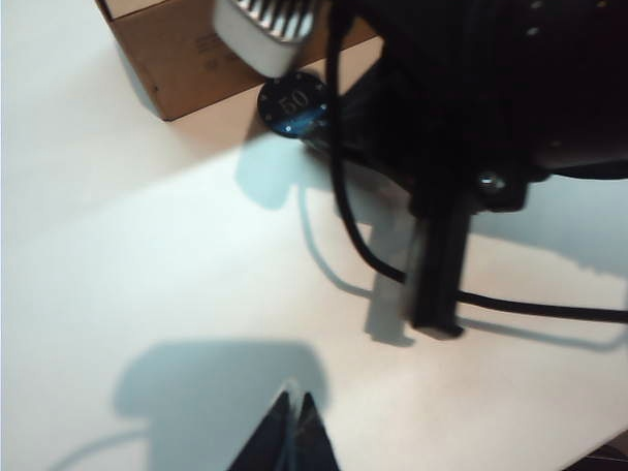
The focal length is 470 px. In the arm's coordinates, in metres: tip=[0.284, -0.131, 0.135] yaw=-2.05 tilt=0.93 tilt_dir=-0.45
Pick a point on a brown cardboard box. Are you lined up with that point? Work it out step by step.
Brown cardboard box: at (157, 16)
Where the gripper would land if lowered vertically: (321, 425)
Offset right in the picture ≈ -0.066 m
Offset up in the picture ≈ 0.144 m
Picture right, in the arm's axes = (cos(yaw), sin(yaw)) = (cos(-2.05), sin(-2.05)) = (-0.461, -0.887)
Picture up, in the arm's axes = (-sin(yaw), cos(yaw)) = (0.887, -0.461)
Move = offset right · picture right + offset up · picture up = -0.066 · (-0.461, -0.887) + 0.144 · (0.887, -0.461) = (0.158, -0.008) m
Target = tip + move = (0.284, -0.131) + (0.158, -0.008) = (0.442, -0.139) m
Distance to move = √(0.158² + (-0.008)²) = 0.158 m
Lined up (within 0.02 m)? 0.158 ≥ 0.02, so no
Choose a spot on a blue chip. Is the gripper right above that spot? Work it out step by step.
Blue chip: at (292, 103)
Where the gripper would land if lowered vertically: (321, 425)
Offset right in the picture ≈ -0.020 m
Offset up in the picture ≈ 0.152 m
Picture right, in the arm's axes = (cos(yaw), sin(yaw)) = (cos(-2.05), sin(-2.05)) = (-0.461, -0.887)
Picture up, in the arm's axes = (-sin(yaw), cos(yaw)) = (0.887, -0.461)
Move = offset right · picture right + offset up · picture up = -0.020 · (-0.461, -0.887) + 0.152 · (0.887, -0.461) = (0.144, -0.052) m
Target = tip + move = (0.284, -0.131) + (0.144, -0.052) = (0.428, -0.183) m
Distance to move = √(0.144² + (-0.052)²) = 0.153 m
Lined up (within 0.02 m)? 0.153 ≥ 0.02, so no
